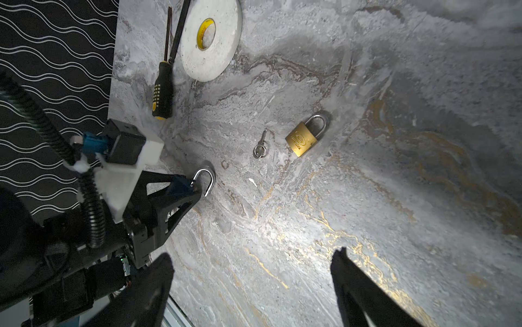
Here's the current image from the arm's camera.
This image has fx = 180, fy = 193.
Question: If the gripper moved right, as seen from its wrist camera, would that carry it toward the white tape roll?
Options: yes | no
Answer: no

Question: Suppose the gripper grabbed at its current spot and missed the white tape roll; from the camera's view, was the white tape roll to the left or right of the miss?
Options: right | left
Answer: left

